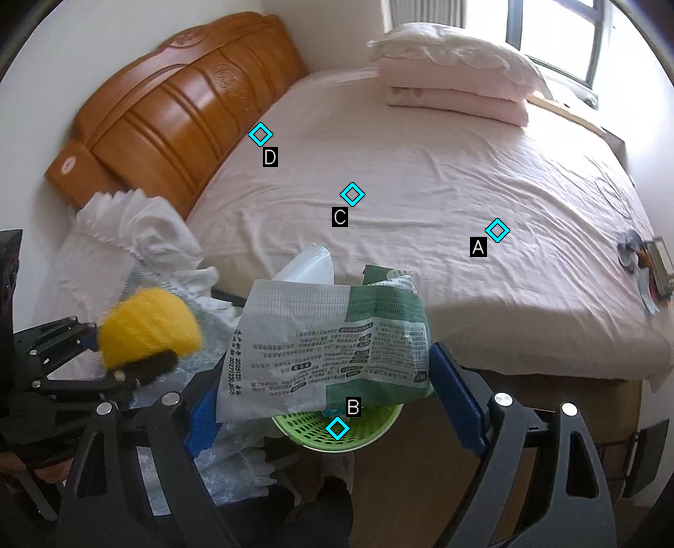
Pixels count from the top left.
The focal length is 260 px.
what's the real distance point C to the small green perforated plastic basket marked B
The estimated distance from the small green perforated plastic basket marked B to point C is 60.5 cm.
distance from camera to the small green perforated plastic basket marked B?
The small green perforated plastic basket marked B is at a depth of 55.2 cm.
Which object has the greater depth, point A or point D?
Of point A and point D, the one with the larger depth is point D.
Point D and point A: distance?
The distance from point D to point A is 94.2 cm.
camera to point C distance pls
From the viewpoint of this photo, point C is 68.3 cm away.
